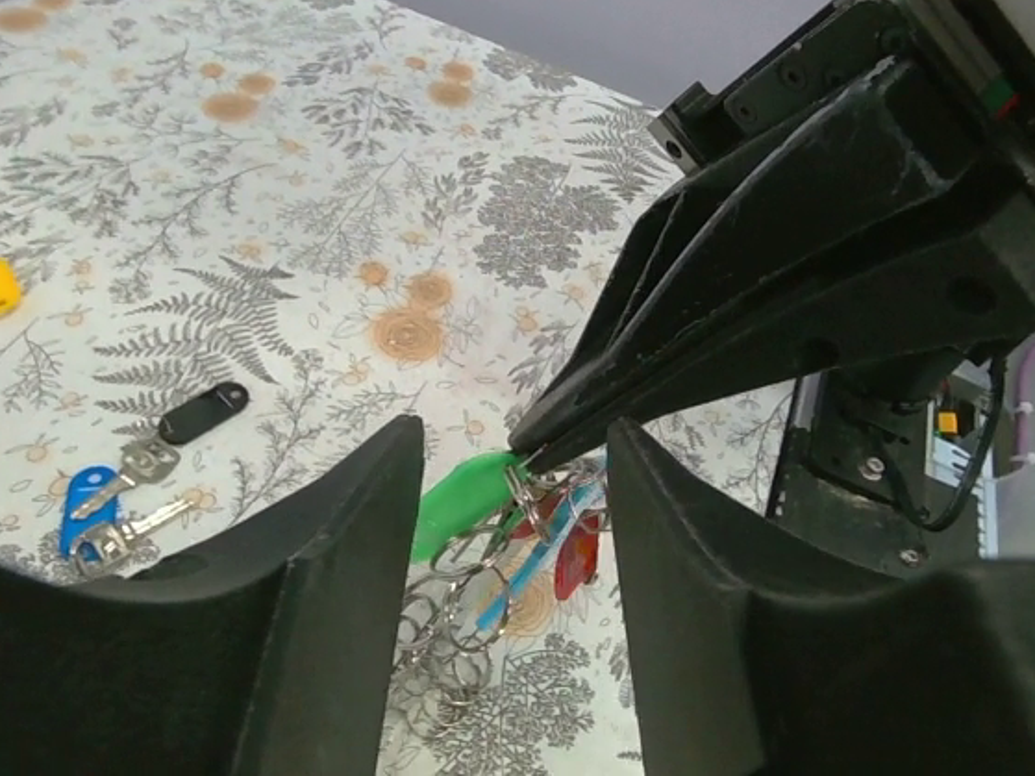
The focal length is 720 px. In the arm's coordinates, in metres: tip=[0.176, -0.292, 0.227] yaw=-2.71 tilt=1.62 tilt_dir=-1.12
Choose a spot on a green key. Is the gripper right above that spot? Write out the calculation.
Green key: pixel (473, 493)
Where the gripper would land: (419, 722)
Error right in the image ≈ -0.003 m
Error up in the image ≈ 0.009 m
Image right, in the arm's axes = (cos(yaw), sin(yaw)) = (cos(-2.71), sin(-2.71)) = (-0.908, -0.418)
Image up, in the arm's axes = (-sin(yaw), cos(yaw)) = (0.418, -0.908)
Move = error right × image right + error up × image up = -0.003 × (-0.908, -0.418) + 0.009 × (0.418, -0.908) = (0.006, -0.007) m
Goal = tip + move = (0.176, -0.292) + (0.006, -0.007) = (0.182, -0.299) m
Distance to move = √(0.006² + (-0.007)²) = 0.009 m
Lined up (within 0.02 m)? 0.009 < 0.02, so yes
